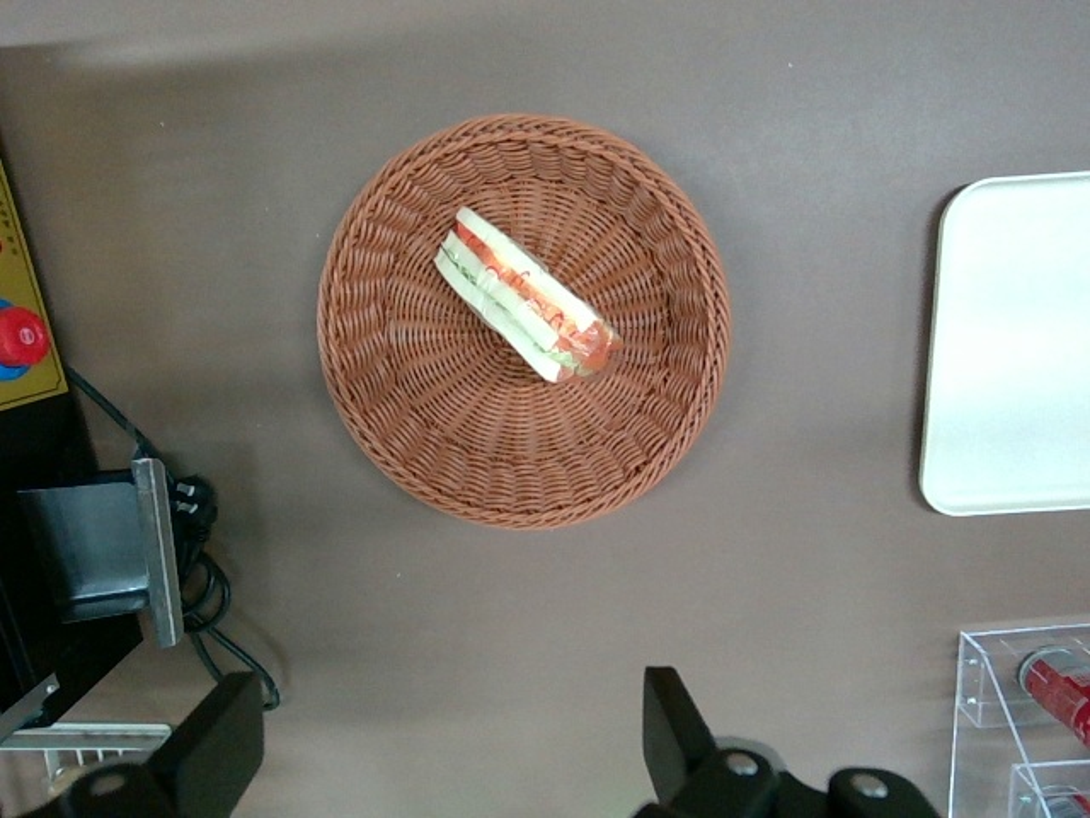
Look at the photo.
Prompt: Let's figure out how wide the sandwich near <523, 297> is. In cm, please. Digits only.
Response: 5.0

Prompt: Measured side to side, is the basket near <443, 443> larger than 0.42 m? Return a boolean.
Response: false

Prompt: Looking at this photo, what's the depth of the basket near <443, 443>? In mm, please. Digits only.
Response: 523

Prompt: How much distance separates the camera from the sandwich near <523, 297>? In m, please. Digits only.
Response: 0.412

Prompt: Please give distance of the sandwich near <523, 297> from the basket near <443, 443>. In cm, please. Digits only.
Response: 16.2

